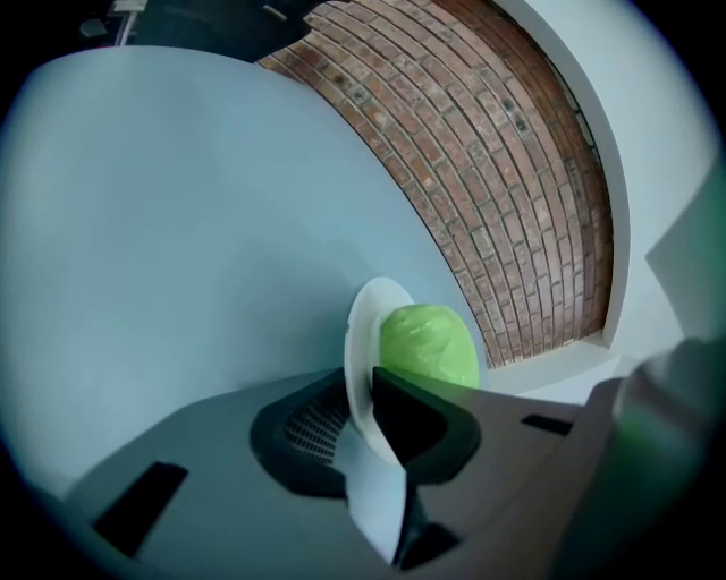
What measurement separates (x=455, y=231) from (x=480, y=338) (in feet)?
1.49

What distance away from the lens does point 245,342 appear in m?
0.07

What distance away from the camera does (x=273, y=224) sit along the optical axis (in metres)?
0.11

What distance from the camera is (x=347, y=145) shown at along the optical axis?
308mm

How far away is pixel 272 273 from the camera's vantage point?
0.10 m

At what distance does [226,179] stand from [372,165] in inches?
15.12

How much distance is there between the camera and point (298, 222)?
0.425ft

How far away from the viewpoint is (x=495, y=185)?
0.39m

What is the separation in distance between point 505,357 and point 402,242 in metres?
0.94

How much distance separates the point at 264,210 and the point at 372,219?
0.16 m

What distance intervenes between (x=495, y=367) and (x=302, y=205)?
117.6cm

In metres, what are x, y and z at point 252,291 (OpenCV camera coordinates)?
(-0.062, 0.003, 0.086)

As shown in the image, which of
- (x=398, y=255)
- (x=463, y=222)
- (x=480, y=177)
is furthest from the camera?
(x=463, y=222)

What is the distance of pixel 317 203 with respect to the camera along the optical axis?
0.16 metres

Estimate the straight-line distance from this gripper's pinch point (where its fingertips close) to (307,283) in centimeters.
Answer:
7.3

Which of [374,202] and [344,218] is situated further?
[374,202]

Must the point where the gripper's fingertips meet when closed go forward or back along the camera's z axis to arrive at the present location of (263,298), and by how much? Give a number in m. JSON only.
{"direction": "back", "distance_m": 0.020}

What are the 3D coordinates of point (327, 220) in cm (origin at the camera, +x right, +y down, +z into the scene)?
(-3.5, -6.4, 15.8)

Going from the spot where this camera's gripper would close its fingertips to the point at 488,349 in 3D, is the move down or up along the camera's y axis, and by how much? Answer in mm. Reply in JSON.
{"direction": "down", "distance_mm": 272}

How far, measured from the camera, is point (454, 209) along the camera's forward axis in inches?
18.69

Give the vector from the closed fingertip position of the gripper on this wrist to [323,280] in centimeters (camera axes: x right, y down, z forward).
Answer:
(-3.8, -5.8, 2.0)

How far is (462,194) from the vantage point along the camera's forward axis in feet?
1.45

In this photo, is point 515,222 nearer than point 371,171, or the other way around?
point 371,171

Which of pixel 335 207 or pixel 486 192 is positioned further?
pixel 486 192

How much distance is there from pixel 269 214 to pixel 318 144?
0.19 metres

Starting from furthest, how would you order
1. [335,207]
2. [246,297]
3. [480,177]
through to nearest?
1. [480,177]
2. [335,207]
3. [246,297]

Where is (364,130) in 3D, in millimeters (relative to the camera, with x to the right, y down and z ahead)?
(6, -483, 420)
